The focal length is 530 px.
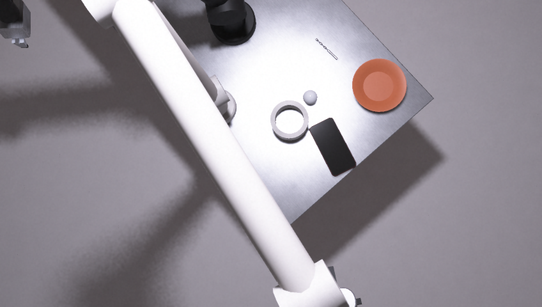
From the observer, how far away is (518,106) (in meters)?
2.054

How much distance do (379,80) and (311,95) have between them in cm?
19.4

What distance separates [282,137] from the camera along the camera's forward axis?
4.580 feet

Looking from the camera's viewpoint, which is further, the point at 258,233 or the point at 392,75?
the point at 392,75

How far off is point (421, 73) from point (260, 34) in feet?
2.885

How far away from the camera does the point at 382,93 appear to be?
1.430 meters

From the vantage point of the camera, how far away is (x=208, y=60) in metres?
1.470

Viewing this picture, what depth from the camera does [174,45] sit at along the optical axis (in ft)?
2.216

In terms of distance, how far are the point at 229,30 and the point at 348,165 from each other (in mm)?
485

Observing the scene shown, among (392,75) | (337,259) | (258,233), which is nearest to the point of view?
(258,233)

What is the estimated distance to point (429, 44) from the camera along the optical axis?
2.094 metres

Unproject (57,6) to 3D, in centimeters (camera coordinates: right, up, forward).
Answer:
(-89.1, 61.1, 219.8)

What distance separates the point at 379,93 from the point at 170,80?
34.48 inches

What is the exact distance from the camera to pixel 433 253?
2.024m

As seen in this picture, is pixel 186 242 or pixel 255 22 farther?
pixel 186 242

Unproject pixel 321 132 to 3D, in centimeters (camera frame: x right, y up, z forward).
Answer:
(13.6, 5.6, 142.6)

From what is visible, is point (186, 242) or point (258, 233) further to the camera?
point (186, 242)

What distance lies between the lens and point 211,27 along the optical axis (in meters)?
1.443

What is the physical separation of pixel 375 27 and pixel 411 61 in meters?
0.199

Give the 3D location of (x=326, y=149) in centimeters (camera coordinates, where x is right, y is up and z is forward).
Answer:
(14.9, 0.9, 142.1)

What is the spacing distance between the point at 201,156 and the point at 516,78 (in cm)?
175.7

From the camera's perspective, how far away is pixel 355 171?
2.068 m

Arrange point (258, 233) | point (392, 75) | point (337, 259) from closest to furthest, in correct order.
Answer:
1. point (258, 233)
2. point (392, 75)
3. point (337, 259)
